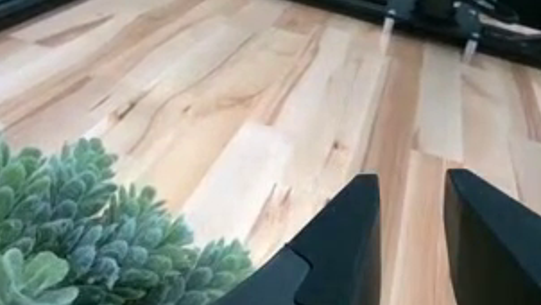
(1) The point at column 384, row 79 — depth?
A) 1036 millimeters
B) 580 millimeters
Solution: B
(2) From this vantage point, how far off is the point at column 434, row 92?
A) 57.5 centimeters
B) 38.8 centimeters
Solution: A
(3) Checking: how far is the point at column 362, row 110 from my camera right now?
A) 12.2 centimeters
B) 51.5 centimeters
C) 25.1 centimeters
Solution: B
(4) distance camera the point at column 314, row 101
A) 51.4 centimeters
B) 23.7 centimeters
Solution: A
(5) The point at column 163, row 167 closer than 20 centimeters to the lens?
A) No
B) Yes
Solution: A
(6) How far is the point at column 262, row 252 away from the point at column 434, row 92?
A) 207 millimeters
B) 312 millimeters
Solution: B
